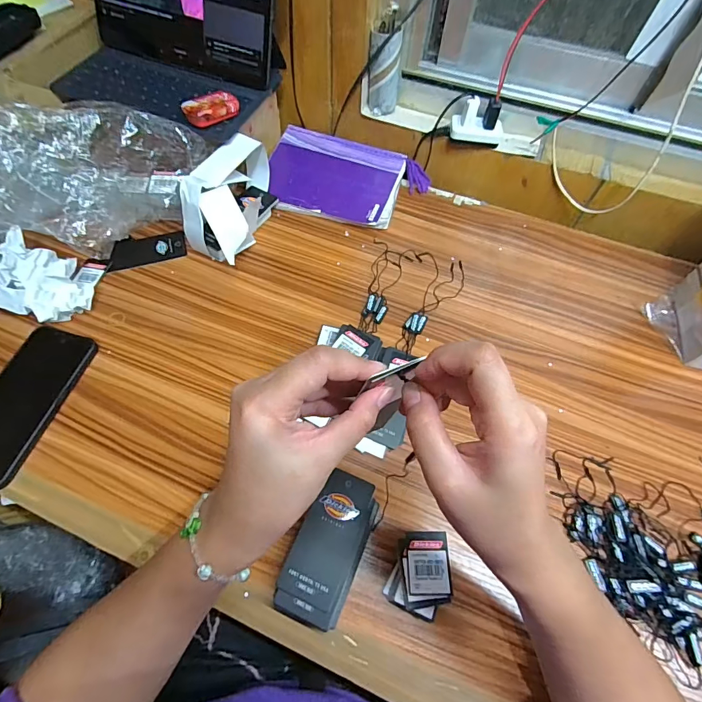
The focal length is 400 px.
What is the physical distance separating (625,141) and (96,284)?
73.7 centimetres

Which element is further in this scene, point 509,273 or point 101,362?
point 509,273

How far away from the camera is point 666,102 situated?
0.495 m

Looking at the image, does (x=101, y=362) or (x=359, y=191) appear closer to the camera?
(x=101, y=362)

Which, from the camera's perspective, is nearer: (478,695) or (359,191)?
(478,695)

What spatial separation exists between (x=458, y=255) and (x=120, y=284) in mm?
456

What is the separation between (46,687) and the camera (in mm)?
238

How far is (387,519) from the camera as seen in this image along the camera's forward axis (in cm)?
38.7

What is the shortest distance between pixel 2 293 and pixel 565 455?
25.72 inches

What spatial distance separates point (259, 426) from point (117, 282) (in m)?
0.433

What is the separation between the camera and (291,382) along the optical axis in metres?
0.186

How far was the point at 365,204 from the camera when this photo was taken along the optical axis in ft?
1.898

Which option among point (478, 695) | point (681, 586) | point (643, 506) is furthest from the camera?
point (643, 506)

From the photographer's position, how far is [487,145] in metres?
0.563

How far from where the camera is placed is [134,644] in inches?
9.07

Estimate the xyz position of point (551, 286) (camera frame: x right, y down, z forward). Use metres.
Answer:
(0.272, -0.089, 0.541)

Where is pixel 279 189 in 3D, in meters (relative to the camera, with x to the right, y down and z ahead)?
(-0.108, -0.243, 0.590)

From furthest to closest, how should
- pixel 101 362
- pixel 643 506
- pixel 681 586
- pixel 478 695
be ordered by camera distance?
pixel 101 362, pixel 643 506, pixel 681 586, pixel 478 695

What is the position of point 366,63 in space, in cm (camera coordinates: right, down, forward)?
(2.1, -39.5, 53.6)

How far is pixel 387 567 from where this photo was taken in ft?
1.212

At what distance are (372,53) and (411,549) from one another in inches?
23.91

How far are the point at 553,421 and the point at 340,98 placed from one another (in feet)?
1.754

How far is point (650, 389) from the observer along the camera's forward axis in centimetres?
47.2
